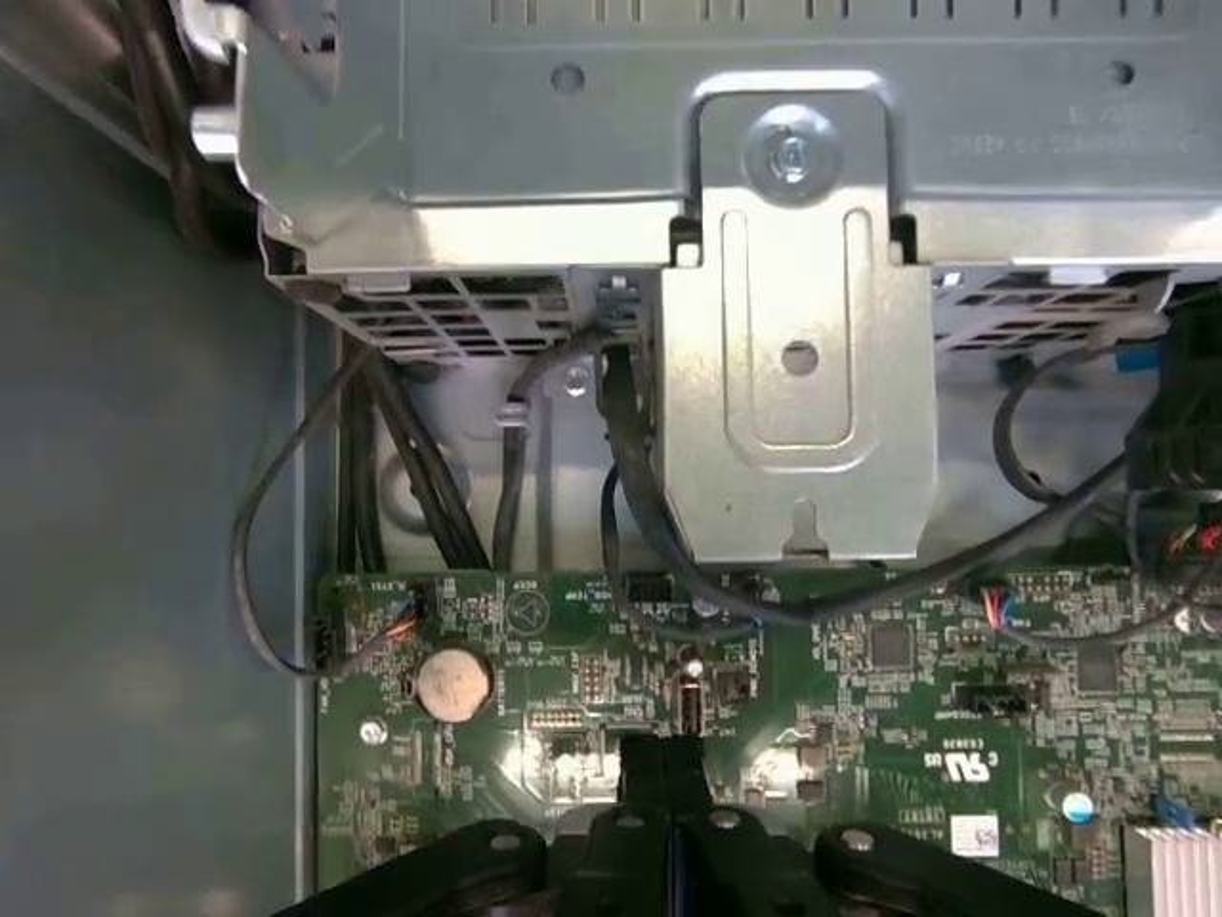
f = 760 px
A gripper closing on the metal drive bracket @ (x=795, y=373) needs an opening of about 4.8 centimetres.
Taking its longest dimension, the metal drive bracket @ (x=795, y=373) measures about 8.6 centimetres.
